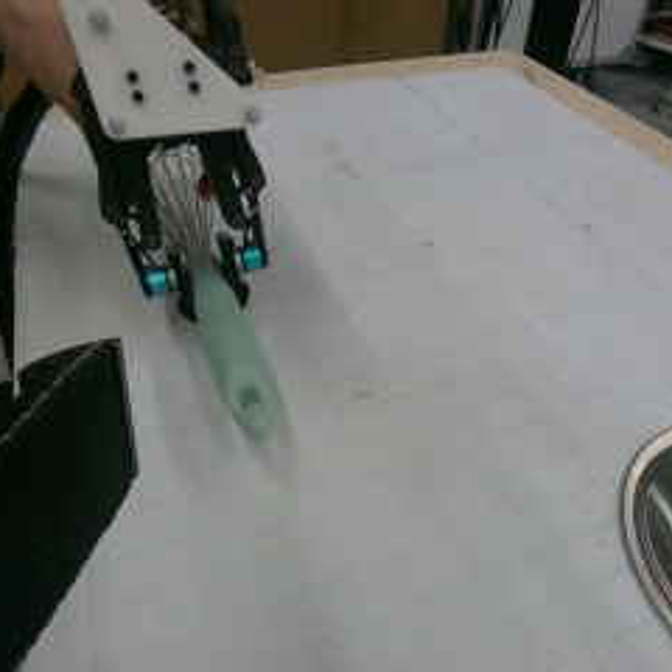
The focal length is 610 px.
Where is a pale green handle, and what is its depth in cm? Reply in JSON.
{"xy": [242, 373], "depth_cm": 27.1}
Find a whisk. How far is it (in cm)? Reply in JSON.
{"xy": [189, 217], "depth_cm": 41.6}
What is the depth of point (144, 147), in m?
0.28
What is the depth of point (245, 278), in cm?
37.9
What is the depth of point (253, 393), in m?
0.27
